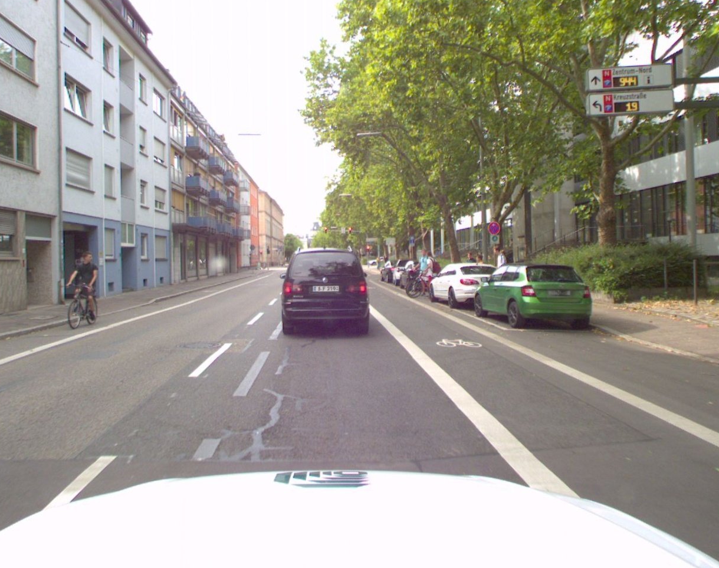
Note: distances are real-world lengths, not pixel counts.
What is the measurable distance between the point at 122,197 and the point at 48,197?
7.53 metres

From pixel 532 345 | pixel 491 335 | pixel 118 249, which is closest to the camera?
pixel 532 345

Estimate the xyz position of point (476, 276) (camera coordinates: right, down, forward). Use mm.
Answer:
(3360, -249, 17356)

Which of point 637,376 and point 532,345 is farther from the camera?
point 532,345

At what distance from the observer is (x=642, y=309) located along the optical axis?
15034 mm

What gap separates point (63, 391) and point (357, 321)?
6.03 meters

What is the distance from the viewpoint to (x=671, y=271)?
16579 mm

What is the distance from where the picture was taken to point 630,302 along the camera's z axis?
1615 centimetres

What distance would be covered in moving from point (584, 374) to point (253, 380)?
4.33 m

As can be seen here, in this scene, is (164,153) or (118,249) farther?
(164,153)

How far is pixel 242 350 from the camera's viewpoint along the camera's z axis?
9.36 m

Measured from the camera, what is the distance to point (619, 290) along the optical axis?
16506mm

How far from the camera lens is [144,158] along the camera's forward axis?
29302 millimetres

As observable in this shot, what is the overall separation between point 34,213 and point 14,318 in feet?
15.5

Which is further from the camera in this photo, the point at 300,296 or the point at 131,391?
the point at 300,296

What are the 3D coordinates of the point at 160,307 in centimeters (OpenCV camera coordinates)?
(-721, 82, 1999)

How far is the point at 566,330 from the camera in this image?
12990mm

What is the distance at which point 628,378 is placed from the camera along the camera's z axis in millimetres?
7730

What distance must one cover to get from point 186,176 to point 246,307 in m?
23.7

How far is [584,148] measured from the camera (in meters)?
22.0

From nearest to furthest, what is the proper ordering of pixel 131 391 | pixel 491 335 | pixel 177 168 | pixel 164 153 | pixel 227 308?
pixel 131 391, pixel 491 335, pixel 227 308, pixel 164 153, pixel 177 168

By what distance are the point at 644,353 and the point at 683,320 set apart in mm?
4124

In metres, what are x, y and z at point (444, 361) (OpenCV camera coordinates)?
(1.17, 1.09, 8.49)
